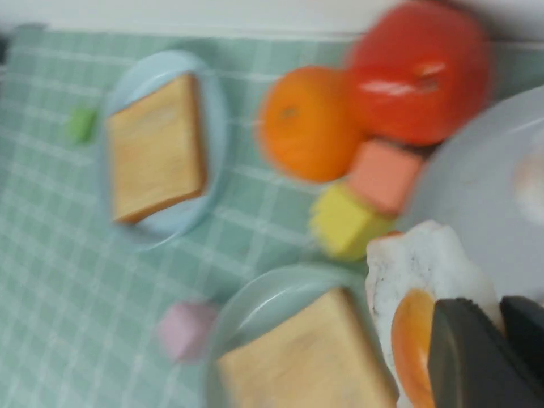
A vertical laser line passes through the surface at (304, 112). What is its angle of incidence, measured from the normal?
6°.
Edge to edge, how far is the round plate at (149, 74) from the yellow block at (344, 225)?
127 millimetres.
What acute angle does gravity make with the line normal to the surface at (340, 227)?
5°.
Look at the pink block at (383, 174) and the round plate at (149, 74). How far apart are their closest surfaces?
150 millimetres.
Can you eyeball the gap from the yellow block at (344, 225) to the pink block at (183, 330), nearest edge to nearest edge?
124 millimetres.
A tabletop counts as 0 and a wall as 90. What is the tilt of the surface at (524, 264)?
4°.
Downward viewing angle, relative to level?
48°.
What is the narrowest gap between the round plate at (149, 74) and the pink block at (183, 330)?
74 millimetres.
